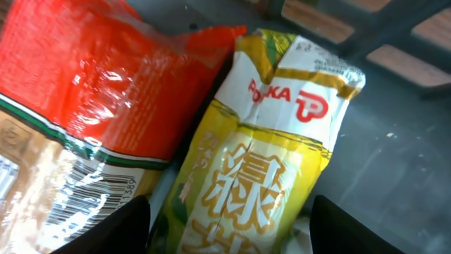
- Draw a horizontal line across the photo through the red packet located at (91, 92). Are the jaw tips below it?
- Yes.
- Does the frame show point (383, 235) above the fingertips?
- No.
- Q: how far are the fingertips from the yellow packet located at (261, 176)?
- 3.7 centimeters.
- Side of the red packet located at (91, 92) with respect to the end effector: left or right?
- Left.
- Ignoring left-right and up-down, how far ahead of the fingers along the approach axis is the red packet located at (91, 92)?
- 0.8 centimeters.
